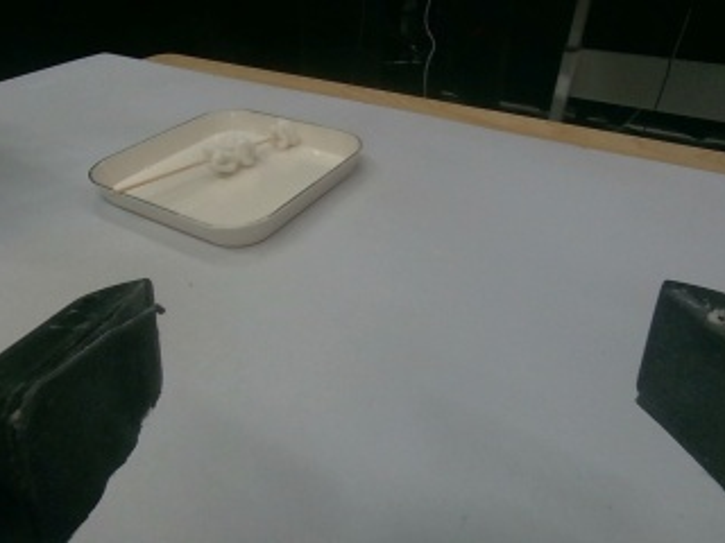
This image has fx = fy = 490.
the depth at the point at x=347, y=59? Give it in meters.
1.601 m

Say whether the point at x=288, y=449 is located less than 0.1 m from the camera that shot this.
No

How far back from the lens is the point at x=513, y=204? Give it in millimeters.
324 mm

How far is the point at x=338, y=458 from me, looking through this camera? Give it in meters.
0.181 m

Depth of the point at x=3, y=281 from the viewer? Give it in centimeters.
26.0 cm

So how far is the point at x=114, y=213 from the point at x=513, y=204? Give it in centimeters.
26.0 cm

